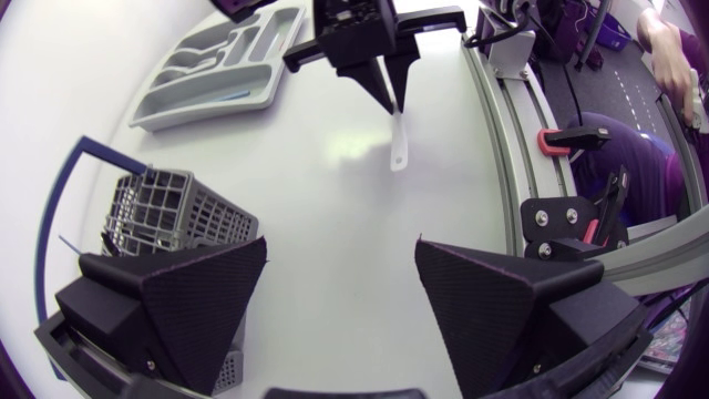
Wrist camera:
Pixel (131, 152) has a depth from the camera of 42cm.
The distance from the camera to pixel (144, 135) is 43cm.
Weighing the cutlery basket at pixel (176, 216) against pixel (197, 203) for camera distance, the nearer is the cutlery basket at pixel (176, 216).
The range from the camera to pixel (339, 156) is 29cm.
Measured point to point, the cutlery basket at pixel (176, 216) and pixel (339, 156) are 19cm apart.
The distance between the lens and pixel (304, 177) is 29cm.
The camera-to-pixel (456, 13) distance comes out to 15cm.
